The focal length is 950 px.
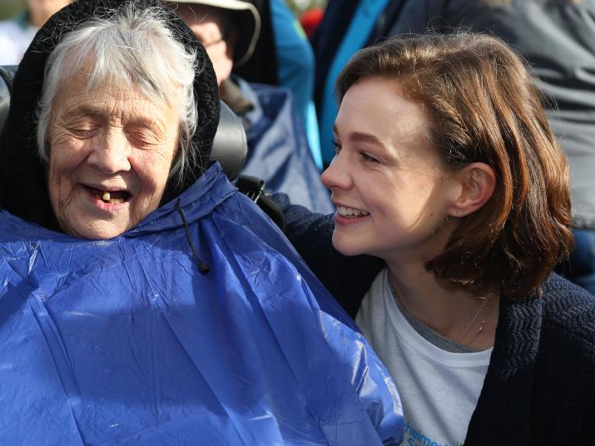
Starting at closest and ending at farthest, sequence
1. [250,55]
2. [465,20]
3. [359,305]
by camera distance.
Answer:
[359,305]
[465,20]
[250,55]

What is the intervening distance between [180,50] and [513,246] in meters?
0.94

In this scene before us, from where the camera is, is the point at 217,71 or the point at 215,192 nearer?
the point at 215,192

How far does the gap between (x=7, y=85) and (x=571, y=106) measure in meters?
1.85

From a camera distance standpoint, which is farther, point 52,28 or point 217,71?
point 217,71

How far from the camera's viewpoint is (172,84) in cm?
233

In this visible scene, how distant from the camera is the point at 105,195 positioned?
231 cm

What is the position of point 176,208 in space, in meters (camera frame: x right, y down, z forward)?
(-0.30, -0.04, 2.35)

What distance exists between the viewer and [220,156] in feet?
8.50

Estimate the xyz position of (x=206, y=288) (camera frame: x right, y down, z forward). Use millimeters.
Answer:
(-212, 152, 2221)

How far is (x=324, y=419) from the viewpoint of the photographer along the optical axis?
195 centimetres

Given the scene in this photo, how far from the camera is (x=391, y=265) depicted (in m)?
2.33

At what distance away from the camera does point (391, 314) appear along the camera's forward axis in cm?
238

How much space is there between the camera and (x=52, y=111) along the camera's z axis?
2.32m

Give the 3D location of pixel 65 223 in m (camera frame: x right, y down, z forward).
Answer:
(-0.57, 0.00, 2.36)

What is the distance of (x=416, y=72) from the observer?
2.16 meters

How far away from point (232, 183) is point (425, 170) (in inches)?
24.7

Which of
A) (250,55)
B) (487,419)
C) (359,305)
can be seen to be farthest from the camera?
(250,55)

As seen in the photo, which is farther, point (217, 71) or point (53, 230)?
point (217, 71)

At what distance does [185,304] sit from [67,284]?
27 centimetres

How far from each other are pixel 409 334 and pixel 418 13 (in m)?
1.48

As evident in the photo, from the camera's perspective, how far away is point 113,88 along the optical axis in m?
2.25

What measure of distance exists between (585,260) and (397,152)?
4.32 feet
